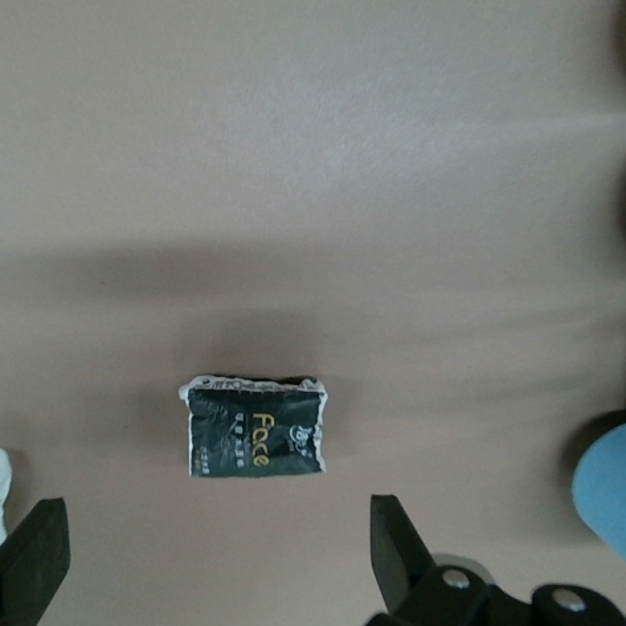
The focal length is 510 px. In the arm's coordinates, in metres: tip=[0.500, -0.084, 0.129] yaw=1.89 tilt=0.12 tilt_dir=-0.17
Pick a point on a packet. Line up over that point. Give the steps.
Packet: pixel (257, 426)
Where the gripper would land: (242, 385)
Error right in the picture ≈ 0.007 m
Error up in the picture ≈ -0.019 m
Picture right, in the arm's axes = (cos(yaw), sin(yaw)) = (cos(1.89), sin(1.89)) = (-0.314, 0.949)
Picture up, in the arm's axes = (-sin(yaw), cos(yaw)) = (-0.949, -0.314)
Move = error right * picture right + error up * picture up = 0.007 * (-0.314, 0.949) + (-0.019) * (-0.949, -0.314) = (0.016, 0.013) m
Target = tip + move = (0.500, -0.084) + (0.016, 0.013) = (0.516, -0.071) m
Distance to move = sqrt(0.016^2 + 0.013^2) = 0.021 m
Lined up to begin with (within 0.02 m)? 0.021 >= 0.02, so no
